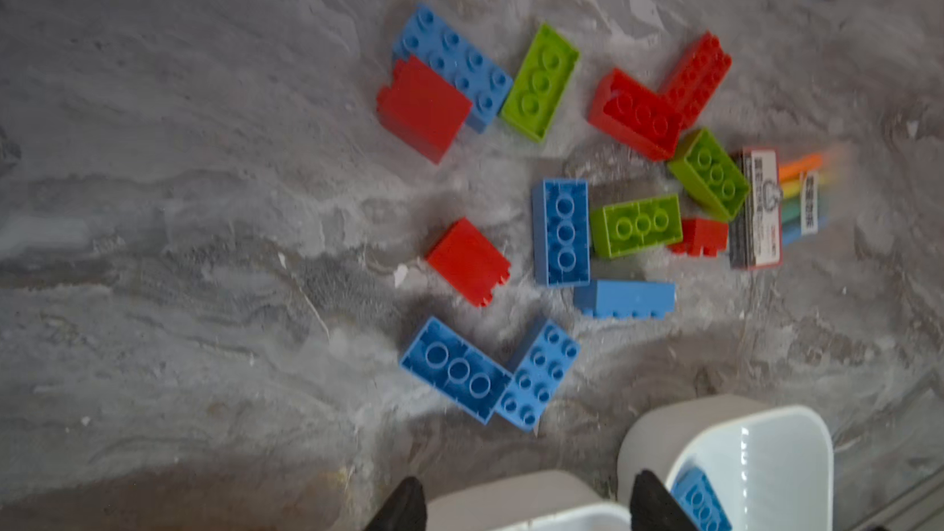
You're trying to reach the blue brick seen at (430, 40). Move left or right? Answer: Left
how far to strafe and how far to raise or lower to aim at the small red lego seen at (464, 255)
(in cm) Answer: Left by 3.2 cm, up by 0.1 cm
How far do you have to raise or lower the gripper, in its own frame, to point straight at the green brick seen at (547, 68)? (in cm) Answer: Up by 9.0 cm
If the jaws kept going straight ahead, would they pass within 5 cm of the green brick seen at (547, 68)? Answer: No
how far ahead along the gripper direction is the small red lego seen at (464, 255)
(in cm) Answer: About 13.7 cm
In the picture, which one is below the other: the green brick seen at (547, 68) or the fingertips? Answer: The fingertips
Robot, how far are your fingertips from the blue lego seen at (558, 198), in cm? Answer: About 18.1 cm
